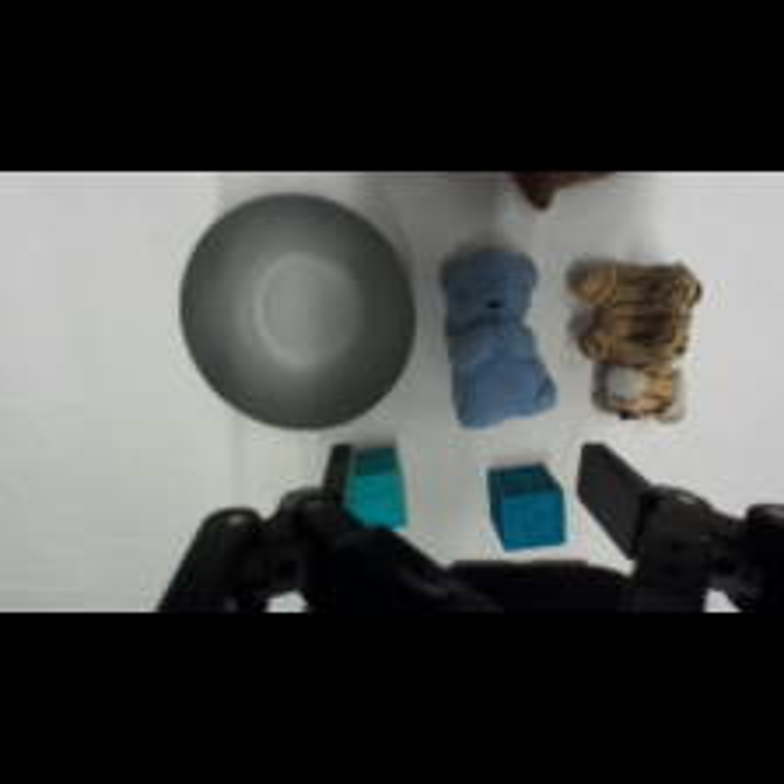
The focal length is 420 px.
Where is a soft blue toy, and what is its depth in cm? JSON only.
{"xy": [495, 337], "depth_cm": 31.0}
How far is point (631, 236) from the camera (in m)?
0.35
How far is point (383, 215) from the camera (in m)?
0.35
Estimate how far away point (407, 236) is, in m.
0.35
